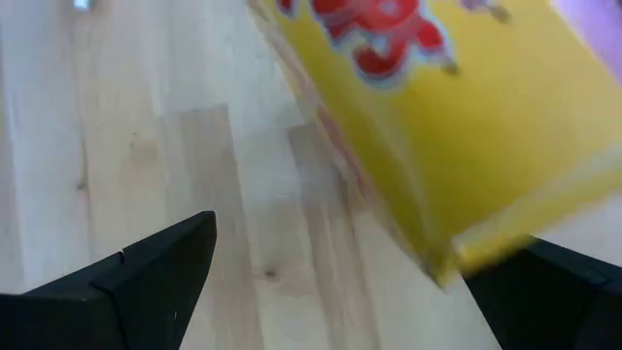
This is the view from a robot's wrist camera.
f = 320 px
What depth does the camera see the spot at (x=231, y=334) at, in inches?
6.5 in.
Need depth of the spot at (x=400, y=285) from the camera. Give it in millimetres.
157 mm.
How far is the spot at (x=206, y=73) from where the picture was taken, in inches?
6.9 in.
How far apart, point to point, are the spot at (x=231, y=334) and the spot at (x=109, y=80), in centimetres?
15.8 cm.
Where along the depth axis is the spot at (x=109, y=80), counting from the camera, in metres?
0.180 m.
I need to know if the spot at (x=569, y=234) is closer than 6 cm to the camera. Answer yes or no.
No.
